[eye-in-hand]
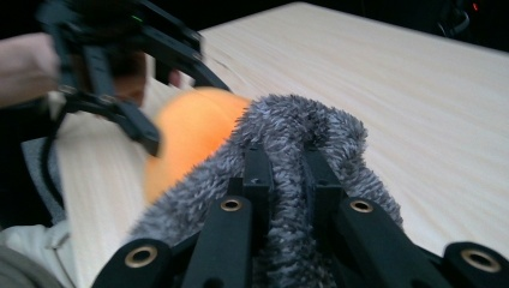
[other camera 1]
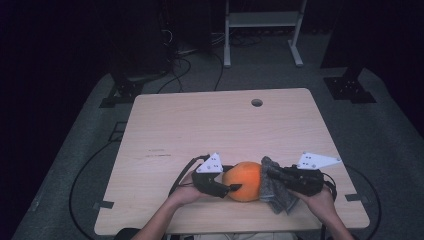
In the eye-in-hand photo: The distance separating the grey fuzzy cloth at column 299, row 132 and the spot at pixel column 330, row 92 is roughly 28.4 cm.
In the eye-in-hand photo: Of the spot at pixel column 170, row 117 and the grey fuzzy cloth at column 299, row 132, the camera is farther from the spot at pixel column 170, row 117.
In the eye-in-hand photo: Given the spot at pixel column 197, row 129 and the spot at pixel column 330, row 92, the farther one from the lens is the spot at pixel column 330, row 92.
